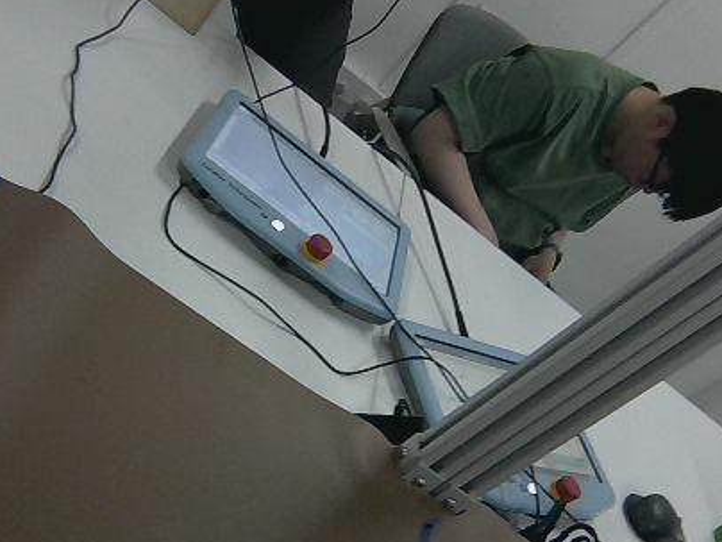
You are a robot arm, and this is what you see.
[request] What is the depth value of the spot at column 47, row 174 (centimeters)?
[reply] 75.9 cm.
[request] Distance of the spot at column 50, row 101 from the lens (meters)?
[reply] 0.827 m.
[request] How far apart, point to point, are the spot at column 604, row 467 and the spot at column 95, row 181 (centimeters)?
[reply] 75.3 cm.
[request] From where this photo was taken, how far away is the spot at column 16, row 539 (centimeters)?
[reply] 41.4 cm.
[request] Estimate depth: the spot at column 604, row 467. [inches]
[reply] 44.1 in.
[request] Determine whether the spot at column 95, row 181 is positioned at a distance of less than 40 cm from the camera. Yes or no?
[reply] No.
